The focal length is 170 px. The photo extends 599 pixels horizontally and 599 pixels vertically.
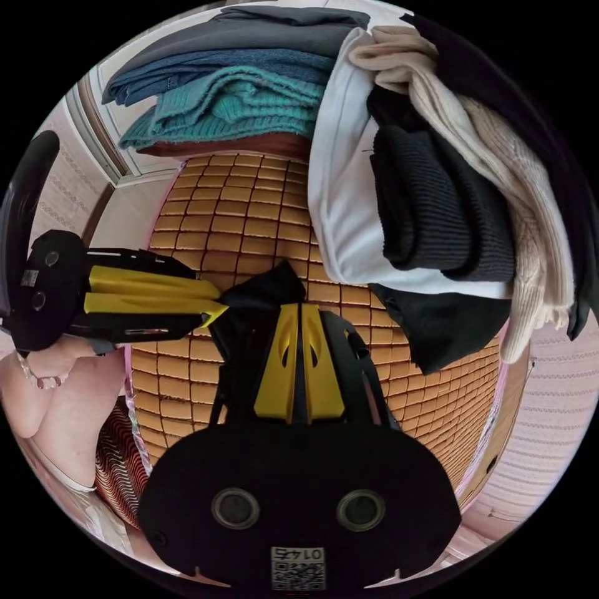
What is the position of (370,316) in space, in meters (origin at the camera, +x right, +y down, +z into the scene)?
(0.090, 0.016, 0.217)

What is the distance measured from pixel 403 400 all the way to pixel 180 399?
0.300 m

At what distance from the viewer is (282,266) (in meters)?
0.190

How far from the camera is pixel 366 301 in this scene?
217 mm

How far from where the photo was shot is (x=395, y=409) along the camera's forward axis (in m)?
0.210

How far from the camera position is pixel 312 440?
0.044m

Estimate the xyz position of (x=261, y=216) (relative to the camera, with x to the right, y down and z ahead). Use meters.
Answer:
(-0.049, -0.108, 0.196)

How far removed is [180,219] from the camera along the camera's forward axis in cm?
17.3

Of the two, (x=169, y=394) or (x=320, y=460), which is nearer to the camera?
(x=320, y=460)

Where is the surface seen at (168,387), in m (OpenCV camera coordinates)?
(-0.149, 0.092, 0.149)

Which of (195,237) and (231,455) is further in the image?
(195,237)

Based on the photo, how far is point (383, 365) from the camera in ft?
0.699

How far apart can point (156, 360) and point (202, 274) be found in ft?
0.370

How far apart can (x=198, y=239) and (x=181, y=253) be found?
0.025 meters

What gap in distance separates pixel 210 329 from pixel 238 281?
60 mm

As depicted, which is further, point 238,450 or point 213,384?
point 213,384

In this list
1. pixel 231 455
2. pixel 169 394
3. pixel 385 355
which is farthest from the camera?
pixel 385 355

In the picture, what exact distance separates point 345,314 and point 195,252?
0.192m

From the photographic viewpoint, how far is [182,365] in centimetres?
15.8

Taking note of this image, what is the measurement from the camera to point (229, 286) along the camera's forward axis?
18.1 centimetres

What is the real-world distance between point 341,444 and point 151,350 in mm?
212

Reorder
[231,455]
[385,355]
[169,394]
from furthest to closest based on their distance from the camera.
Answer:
[385,355]
[169,394]
[231,455]

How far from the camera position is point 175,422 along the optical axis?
5.63 inches
